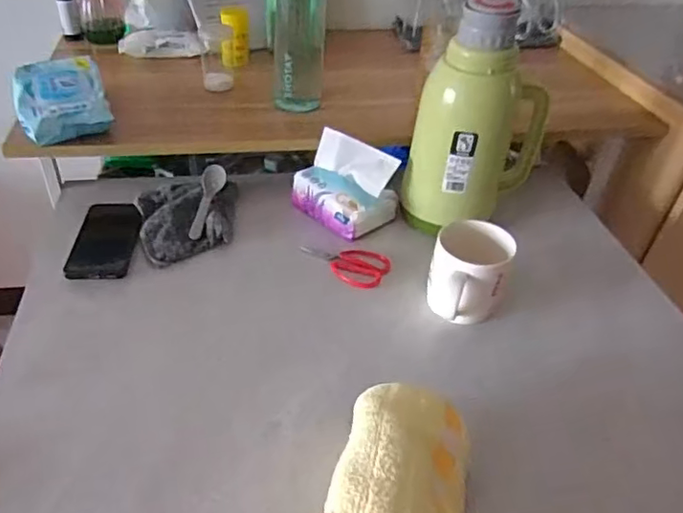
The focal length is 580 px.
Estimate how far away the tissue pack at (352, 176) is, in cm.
78.1
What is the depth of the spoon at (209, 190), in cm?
79.3
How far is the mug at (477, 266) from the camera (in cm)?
63.6
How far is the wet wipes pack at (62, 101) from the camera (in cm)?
80.5
